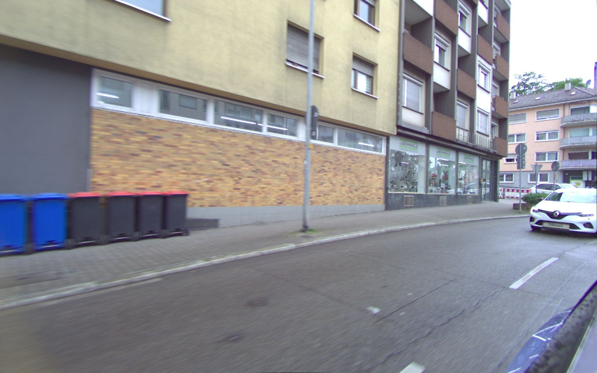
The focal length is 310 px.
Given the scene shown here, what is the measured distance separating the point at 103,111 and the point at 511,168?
170 feet

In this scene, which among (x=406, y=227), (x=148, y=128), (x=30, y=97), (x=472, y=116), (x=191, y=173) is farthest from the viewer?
(x=472, y=116)

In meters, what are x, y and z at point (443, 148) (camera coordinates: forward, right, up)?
(17.71, 8.53, 1.89)

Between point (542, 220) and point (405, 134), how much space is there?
6.75 metres

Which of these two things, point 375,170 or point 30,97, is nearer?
point 30,97

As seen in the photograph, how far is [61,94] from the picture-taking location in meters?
6.45

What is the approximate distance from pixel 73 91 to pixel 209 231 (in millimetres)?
4289

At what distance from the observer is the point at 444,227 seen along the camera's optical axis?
33.1ft

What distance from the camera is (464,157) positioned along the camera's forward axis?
65.0 ft

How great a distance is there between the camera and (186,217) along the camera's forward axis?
7494mm

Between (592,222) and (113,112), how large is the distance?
43.0ft

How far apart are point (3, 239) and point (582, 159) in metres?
52.2

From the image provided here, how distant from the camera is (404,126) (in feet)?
47.5

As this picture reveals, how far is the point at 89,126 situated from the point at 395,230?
833 cm

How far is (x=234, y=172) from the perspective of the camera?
9.02m

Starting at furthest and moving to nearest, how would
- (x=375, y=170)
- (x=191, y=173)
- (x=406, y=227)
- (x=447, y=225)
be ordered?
(x=375, y=170)
(x=447, y=225)
(x=406, y=227)
(x=191, y=173)

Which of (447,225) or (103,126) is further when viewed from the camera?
(447,225)

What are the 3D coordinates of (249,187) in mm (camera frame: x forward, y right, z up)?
(9405, -1367, -129)

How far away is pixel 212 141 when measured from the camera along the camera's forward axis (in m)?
8.57

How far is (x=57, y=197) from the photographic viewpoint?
230 inches

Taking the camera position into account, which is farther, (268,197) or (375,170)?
(375,170)

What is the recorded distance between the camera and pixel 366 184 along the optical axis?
42.9ft

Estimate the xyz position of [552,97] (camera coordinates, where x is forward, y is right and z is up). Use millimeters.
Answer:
(42343, 35414, 11335)
